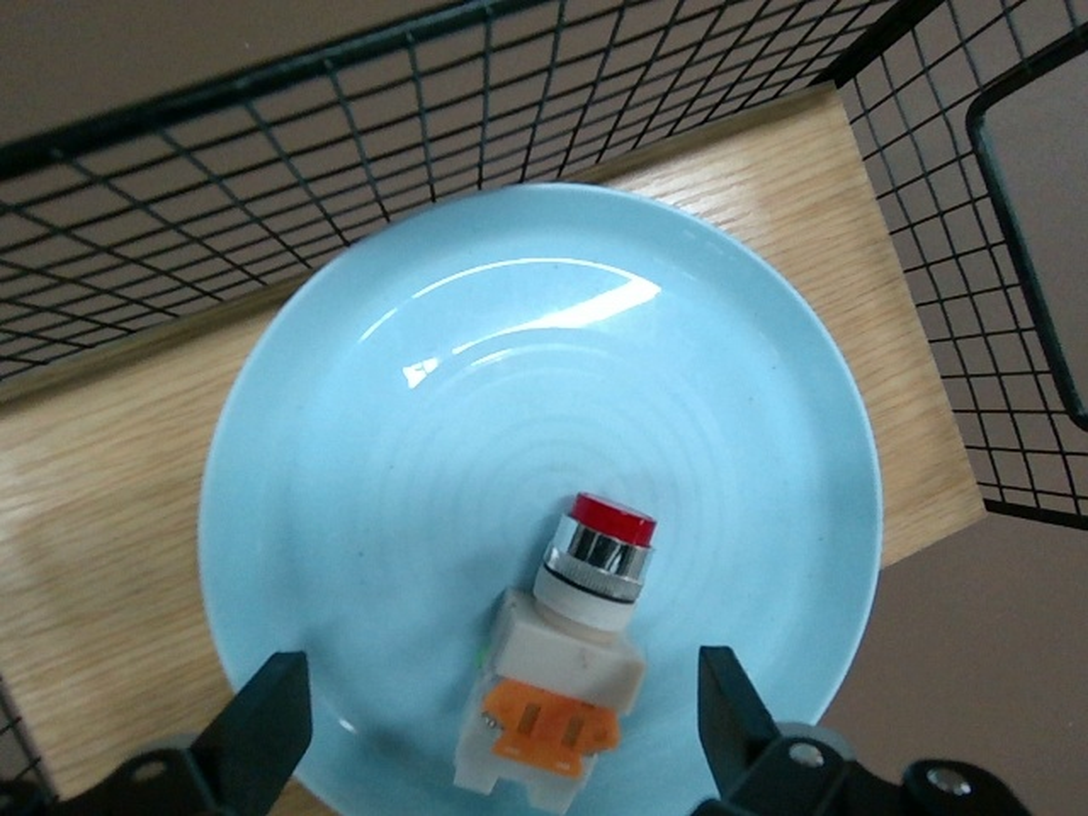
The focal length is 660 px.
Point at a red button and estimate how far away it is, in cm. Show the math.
Position in the image: (570, 655)
Edge pixels: (492, 630), (642, 681)
Size in the image = √((642 − 492)² + (681 − 630)²) = 158 px
Physical size ≈ 3.8 cm
Depth = focal length × physical size ÷ size in the image = 660 × 3.8 ÷ 158 = 15.9 cm
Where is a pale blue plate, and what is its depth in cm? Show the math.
Position in the image: (510, 374)
Edge pixels: (199, 500), (881, 500)
Size in the image = 881 − 199 = 682 px
Physical size ≈ 18.0 cm
Depth = focal length × physical size ÷ size in the image = 660 × 18.0 ÷ 682 = 17.4 cm
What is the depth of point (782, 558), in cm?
19.2
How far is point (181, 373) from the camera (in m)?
0.185
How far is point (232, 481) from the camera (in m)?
0.162
